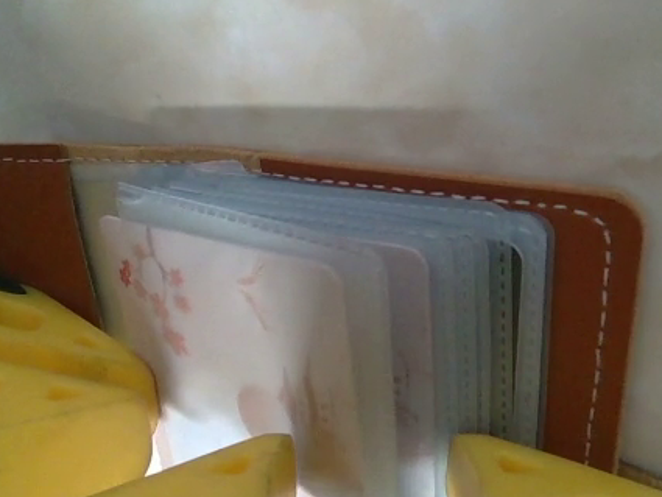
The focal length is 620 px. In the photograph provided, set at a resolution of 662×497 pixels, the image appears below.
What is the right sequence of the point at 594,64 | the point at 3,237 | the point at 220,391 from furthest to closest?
the point at 3,237 > the point at 220,391 > the point at 594,64

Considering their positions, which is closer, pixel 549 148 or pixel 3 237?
pixel 549 148

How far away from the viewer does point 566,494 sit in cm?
6.9

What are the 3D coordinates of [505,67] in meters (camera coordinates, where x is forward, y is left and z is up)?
(0.076, -0.022, 0.023)

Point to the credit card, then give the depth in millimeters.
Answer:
[232, 335], 98 millimeters

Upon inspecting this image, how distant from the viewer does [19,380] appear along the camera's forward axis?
0.097 meters

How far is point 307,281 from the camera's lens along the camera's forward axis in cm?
8.5

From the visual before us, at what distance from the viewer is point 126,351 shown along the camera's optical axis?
0.118 m

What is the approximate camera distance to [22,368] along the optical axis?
10.0 centimetres

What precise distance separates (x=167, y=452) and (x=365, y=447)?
0.165ft

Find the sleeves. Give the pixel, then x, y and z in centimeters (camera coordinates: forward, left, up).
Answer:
(474, 301), at (7.9, -1.9, -0.7)

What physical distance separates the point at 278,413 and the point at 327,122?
4.6 cm

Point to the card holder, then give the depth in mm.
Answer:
[598,301], 76 mm

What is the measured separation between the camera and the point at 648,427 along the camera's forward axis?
0.274ft

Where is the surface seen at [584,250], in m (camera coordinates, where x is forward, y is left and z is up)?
(0.075, -0.032, 0.000)

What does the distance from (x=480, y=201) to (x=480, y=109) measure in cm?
1.2

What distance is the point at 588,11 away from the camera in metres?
0.068

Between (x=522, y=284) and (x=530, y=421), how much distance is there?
21 millimetres

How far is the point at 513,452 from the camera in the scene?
0.080 metres

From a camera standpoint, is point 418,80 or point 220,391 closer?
point 418,80
